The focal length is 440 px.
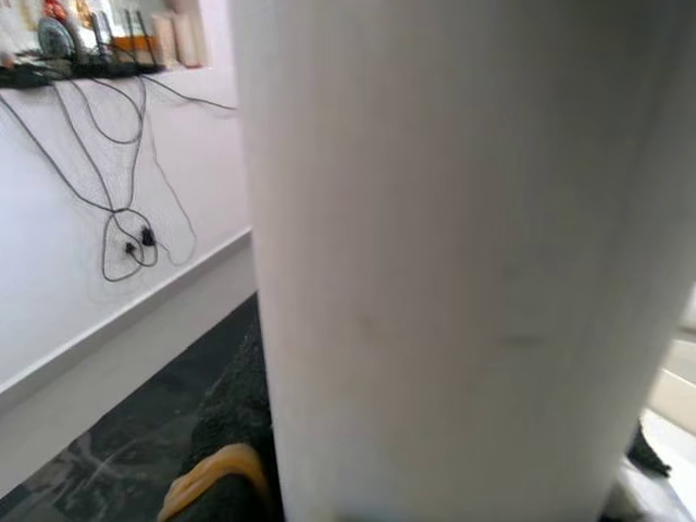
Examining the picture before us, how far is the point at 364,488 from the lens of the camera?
0.063 metres

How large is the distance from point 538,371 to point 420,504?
0.027 meters

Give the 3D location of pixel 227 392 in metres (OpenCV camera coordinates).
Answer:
(-0.019, 0.022, 0.070)

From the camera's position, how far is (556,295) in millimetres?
46

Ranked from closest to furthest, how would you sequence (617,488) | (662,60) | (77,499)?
(662,60), (617,488), (77,499)

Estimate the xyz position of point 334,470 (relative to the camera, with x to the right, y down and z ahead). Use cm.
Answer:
(-0.2, 3.1, 6.3)

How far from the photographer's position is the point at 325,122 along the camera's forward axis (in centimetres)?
4.4

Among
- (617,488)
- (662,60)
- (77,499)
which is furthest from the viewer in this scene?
(77,499)

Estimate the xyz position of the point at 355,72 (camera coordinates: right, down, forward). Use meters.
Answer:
(0.001, -0.018, 0.042)

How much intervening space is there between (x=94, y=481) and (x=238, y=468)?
287 mm

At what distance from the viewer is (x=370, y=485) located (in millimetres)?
62

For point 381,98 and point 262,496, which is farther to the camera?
point 262,496

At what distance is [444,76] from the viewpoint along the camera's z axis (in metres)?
0.040

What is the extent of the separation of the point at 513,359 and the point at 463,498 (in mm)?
25

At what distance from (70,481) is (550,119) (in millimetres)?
348

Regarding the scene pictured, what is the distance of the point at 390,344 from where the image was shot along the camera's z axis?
51 mm

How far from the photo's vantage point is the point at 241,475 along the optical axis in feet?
0.203

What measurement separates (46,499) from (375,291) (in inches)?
12.81

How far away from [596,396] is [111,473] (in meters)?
0.321

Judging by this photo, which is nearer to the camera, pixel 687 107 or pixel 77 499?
pixel 687 107

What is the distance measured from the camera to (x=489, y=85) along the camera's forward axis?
0.039m

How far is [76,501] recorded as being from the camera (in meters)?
0.269
